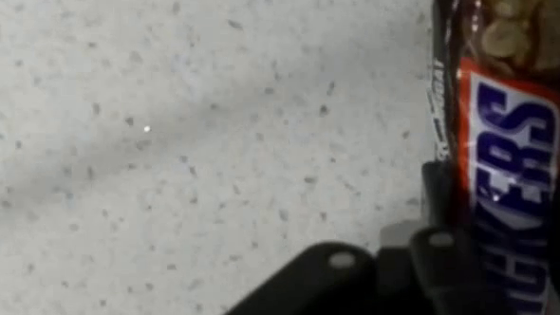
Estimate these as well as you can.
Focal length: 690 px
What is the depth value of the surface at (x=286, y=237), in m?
That's 0.193 m.
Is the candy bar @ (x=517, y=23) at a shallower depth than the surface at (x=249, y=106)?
yep
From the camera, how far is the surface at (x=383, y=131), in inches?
7.0 in.
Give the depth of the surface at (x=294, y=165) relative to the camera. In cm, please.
18.5 cm or so.
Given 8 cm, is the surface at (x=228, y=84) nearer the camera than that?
nope
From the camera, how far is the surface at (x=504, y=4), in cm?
The camera is 12.7 cm from the surface at (x=504, y=4).
